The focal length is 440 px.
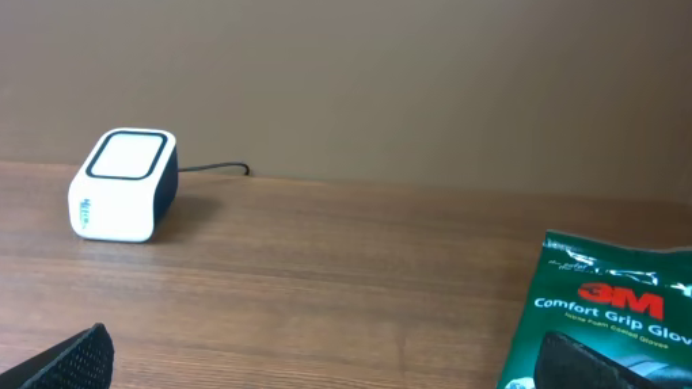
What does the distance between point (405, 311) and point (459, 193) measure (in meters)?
0.276

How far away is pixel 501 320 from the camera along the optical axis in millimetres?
397

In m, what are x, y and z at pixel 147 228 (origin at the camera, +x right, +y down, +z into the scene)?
(-0.207, 0.035, 0.447)

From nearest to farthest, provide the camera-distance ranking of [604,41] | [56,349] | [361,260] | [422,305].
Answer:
1. [56,349]
2. [422,305]
3. [361,260]
4. [604,41]

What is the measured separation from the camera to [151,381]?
1.003 feet

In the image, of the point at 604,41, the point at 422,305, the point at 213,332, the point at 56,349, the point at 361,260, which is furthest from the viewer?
the point at 604,41

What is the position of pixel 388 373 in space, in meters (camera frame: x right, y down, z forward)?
(0.032, 0.134, 0.332)

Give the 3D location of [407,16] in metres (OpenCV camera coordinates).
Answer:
(0.075, -0.217, 0.537)

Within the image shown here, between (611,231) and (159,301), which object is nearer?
(159,301)

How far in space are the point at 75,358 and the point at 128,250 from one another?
40.6 cm

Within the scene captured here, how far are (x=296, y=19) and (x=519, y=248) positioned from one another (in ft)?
1.244

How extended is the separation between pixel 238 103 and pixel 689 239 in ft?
1.960

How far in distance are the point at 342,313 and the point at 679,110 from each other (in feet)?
1.748

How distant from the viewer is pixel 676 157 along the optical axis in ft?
2.050

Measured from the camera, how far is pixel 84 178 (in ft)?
1.454

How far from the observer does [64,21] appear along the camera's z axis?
533mm

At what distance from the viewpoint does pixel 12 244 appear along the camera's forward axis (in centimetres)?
43.5

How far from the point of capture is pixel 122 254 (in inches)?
17.17

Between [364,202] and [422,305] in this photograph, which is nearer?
[422,305]

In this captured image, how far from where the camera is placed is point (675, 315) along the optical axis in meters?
0.347

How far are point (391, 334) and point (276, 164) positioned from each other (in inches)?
13.00

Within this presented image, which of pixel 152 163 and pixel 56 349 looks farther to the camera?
pixel 152 163

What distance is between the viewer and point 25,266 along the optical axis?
15.96 inches
